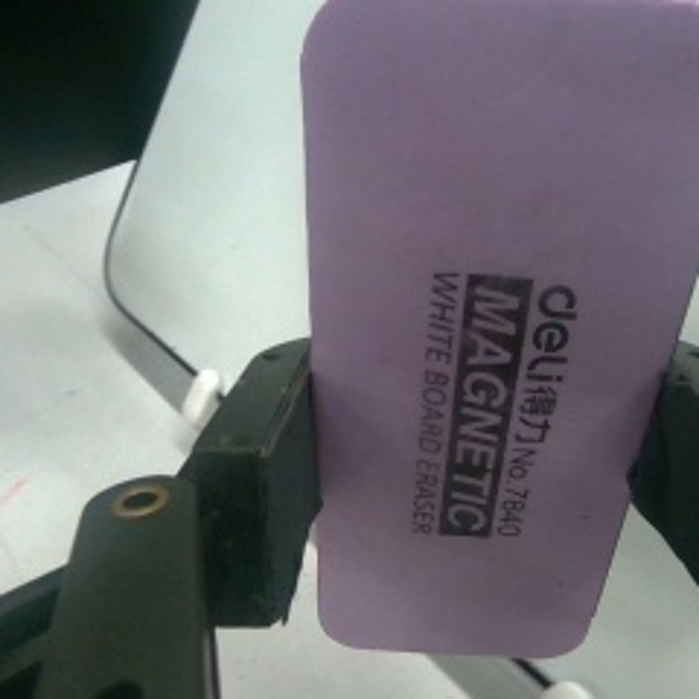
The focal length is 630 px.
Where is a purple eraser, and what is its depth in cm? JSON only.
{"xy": [522, 123], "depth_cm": 6.8}
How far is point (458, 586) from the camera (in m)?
0.098
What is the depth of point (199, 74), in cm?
28.1
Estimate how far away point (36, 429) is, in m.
0.274
